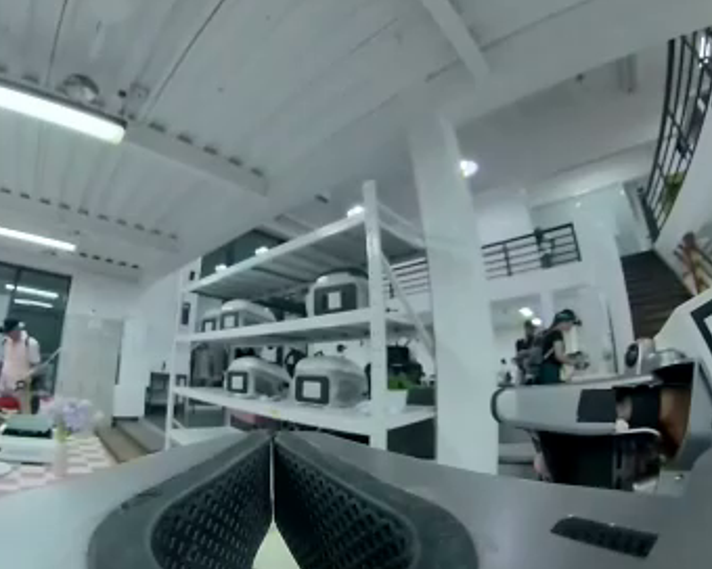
| depth to the point at (285, 107) | 6.5 ft |
| depth to the point at (193, 53) | 4.7 ft |
| depth to the point at (185, 193) | 9.2 ft |
| depth to the point at (325, 411) | 4.7 ft |
| depth to the point at (101, 197) | 8.4 ft |
| depth to the point at (518, 314) | 23.4 ft |
| depth of the point at (451, 172) | 5.6 ft |
| the point at (518, 314) distance from the point at (101, 197) | 26.1 ft |
